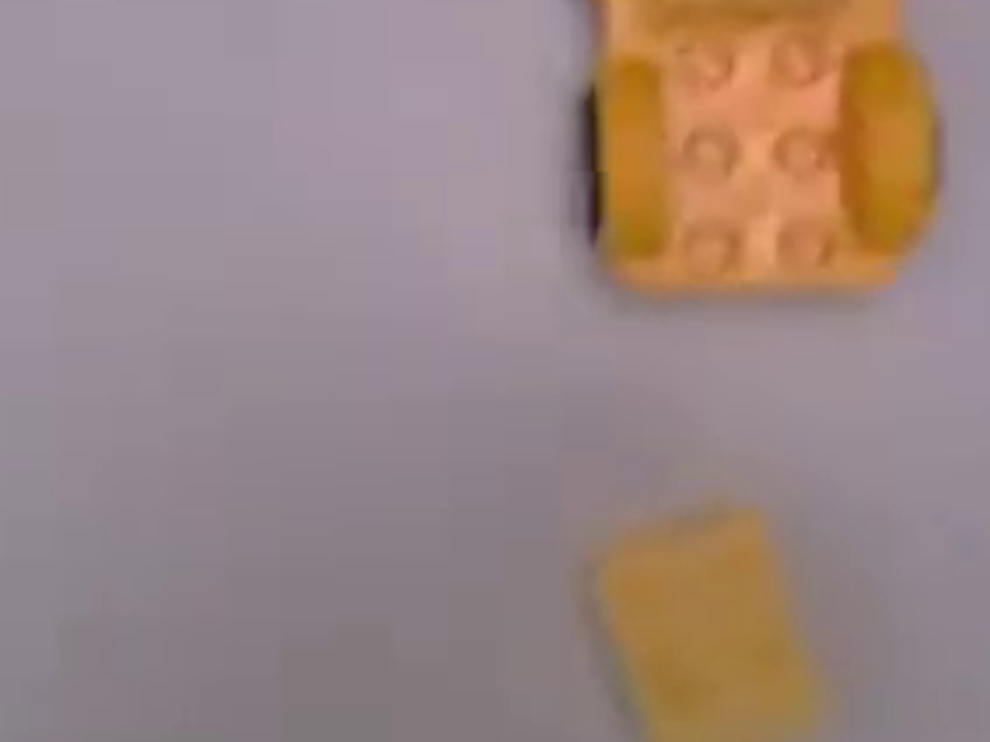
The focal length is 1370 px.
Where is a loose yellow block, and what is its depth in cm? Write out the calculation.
Location: (711, 642)
Endpoints: (614, 666), (792, 614)
Apparent size = sqrt((792 - 614)**2 + (666 - 614)**2) = 185 px
Real size ~ 3.3 cm
Depth = focal length * real size / apparent size = 1370 * 3.3 / 185 = 24.4 cm
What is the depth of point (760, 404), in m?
0.259
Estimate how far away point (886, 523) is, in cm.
25.8
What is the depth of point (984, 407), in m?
0.257
